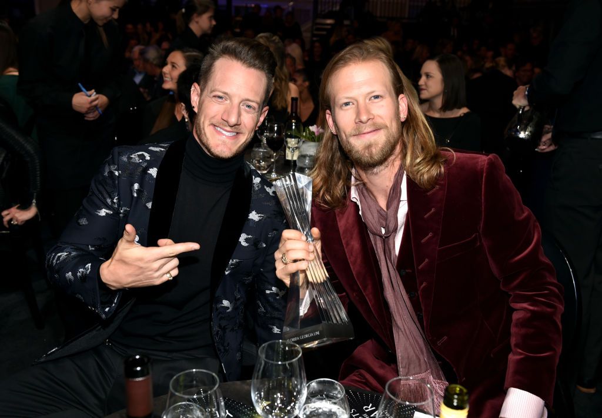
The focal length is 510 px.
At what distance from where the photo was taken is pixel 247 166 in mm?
1944

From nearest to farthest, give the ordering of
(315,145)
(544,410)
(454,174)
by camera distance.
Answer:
1. (544,410)
2. (454,174)
3. (315,145)

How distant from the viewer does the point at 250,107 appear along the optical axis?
1.90 metres

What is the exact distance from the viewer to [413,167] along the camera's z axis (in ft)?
5.82

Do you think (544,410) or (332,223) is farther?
(332,223)

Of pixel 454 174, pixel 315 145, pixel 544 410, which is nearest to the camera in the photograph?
pixel 544 410

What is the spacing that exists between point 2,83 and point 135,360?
367 cm

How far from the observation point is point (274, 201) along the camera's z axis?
1934 millimetres

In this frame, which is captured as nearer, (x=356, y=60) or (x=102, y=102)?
(x=356, y=60)

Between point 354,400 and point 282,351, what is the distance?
0.30 m

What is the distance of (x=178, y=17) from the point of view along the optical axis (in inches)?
214

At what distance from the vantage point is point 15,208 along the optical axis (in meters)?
2.88

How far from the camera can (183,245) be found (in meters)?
1.35

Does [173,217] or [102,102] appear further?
[102,102]

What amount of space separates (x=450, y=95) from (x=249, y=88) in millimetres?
2911

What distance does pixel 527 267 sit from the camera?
158 centimetres

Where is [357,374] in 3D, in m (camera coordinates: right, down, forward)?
(0.19, 0.56, 1.72)

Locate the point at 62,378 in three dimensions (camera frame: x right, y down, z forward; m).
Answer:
(-0.77, 0.54, 1.63)

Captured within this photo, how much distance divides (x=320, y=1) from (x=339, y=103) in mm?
17949

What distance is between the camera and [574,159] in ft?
8.93

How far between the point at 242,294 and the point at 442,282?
711mm

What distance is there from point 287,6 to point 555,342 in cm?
1909

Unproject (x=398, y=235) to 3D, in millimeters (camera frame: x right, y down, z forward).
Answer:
(345, 94, 1785)
